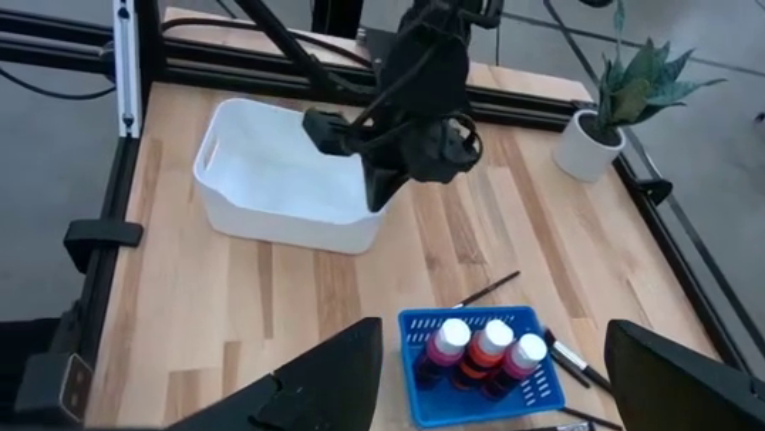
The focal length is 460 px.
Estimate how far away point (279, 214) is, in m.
0.47
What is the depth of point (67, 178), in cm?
143.4
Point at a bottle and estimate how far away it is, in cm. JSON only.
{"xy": [444, 347], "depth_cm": 40.7}
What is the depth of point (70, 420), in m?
0.34
